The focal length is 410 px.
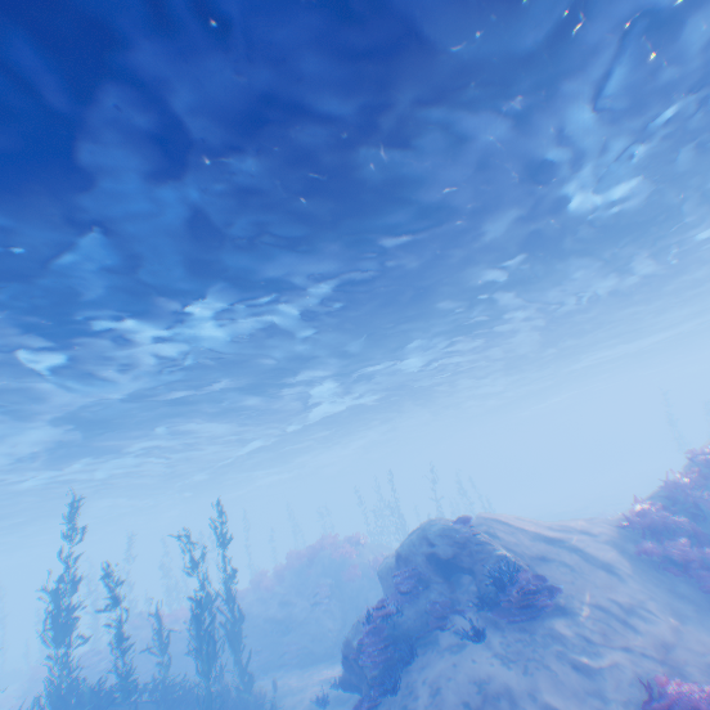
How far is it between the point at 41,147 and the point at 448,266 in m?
11.2

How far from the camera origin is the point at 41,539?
52710mm

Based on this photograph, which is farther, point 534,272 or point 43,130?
point 534,272

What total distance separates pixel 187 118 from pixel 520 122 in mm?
6931

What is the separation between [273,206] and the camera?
31.9 feet

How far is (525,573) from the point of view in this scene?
958 cm

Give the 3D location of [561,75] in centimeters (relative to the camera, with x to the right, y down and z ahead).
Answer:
(418, -562, 840)

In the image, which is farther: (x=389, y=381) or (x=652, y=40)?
(x=389, y=381)

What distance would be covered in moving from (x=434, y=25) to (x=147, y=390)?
1624 centimetres

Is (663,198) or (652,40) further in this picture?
(663,198)

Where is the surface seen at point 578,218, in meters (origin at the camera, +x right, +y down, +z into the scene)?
(7.49, -4.55, 13.70)

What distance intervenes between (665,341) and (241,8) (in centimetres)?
4706

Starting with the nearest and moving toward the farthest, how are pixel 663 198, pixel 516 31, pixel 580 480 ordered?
pixel 516 31 < pixel 663 198 < pixel 580 480

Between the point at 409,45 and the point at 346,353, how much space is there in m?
13.7

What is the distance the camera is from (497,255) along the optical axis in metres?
14.6

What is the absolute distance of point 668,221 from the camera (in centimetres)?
1568

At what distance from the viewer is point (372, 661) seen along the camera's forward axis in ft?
32.7

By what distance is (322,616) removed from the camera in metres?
19.3

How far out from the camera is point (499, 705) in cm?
752

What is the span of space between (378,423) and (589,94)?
110ft

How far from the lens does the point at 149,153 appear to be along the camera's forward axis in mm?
7768

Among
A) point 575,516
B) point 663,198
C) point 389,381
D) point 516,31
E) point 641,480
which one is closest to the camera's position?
point 516,31

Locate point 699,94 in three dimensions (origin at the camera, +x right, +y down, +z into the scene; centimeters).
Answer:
(827, -622, 985)
